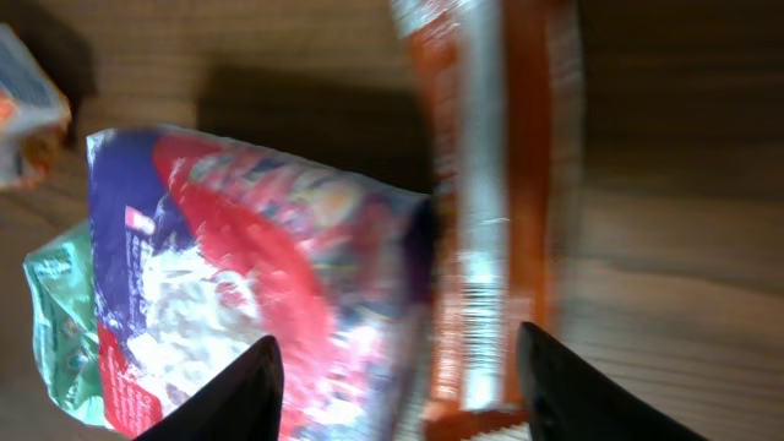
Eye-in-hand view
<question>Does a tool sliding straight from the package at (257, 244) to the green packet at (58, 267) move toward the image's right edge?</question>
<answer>No.</answer>
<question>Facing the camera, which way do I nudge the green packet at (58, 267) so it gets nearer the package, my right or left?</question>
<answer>Left.</answer>
